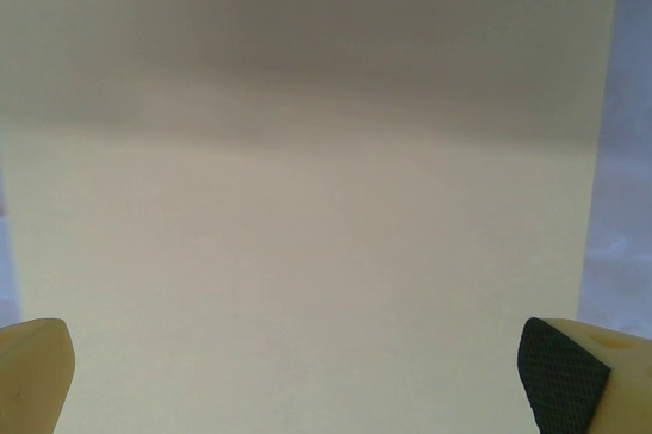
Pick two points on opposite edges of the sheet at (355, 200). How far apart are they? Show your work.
Real size ≈ 18.9 cm
Endpoints: (6, 205), (590, 197)
Apparent size = √((590 − 6)² + (205 − 197)²) = 584 px
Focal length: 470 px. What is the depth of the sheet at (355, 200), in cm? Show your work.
Distance from the camera = focal length × real size / apparent size = 470 × 18.9 / 584 = 15.2 cm
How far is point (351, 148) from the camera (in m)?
0.146
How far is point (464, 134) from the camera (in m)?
0.144
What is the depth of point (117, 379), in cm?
16.6
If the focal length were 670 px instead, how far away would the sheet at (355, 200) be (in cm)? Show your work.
Distance from the camera = focal length × real size / apparent size = 670 × 18.9 / 584 = 21.7 cm
